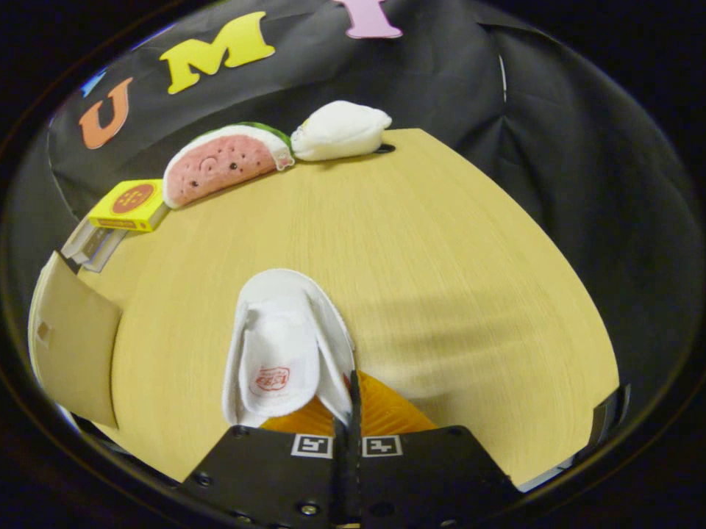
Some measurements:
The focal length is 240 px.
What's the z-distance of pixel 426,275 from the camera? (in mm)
213mm.
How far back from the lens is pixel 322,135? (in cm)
34.6cm.
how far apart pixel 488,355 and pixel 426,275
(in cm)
10.1cm.
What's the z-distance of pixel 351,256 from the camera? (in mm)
247mm.
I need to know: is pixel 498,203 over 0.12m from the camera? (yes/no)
Yes.
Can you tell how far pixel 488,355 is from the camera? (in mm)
146mm.
